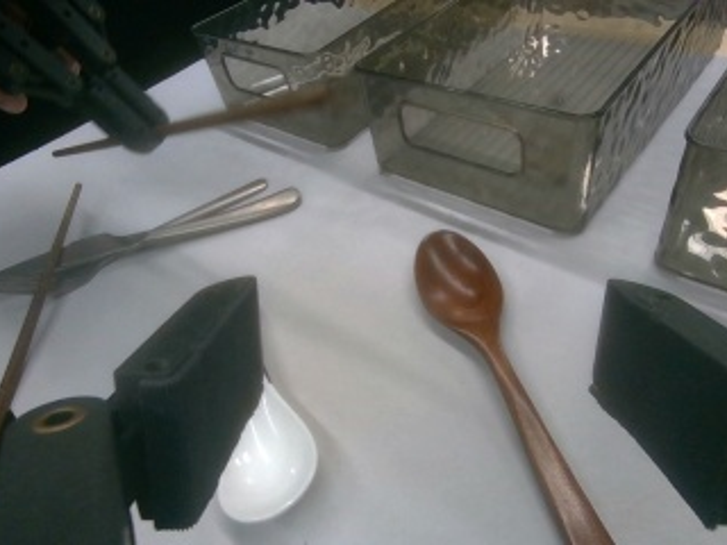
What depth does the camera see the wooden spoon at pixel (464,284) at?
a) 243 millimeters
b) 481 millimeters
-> a
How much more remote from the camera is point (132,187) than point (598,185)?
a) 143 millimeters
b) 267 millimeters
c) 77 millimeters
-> a
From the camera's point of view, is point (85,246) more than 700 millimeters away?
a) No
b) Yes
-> a
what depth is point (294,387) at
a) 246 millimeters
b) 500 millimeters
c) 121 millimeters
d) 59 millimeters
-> a
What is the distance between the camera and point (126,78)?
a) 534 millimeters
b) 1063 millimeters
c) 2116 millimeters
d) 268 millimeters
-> d
